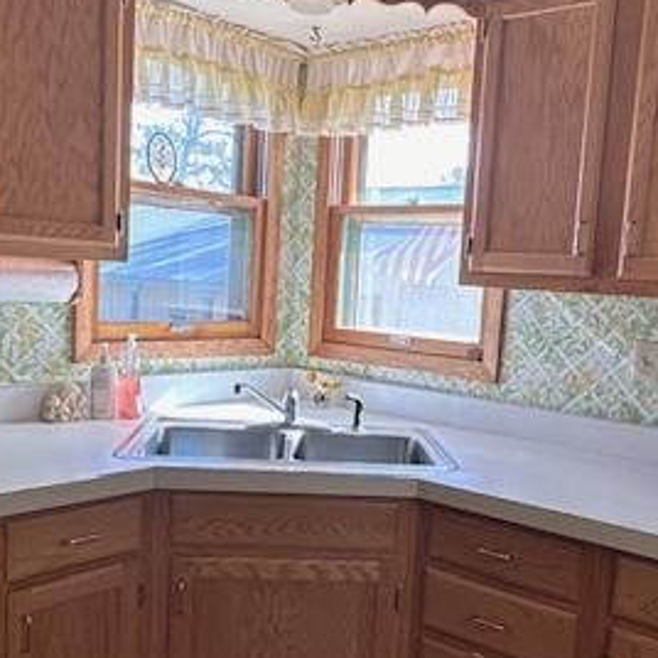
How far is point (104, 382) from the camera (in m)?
2.52
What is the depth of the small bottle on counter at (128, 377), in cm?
256.4
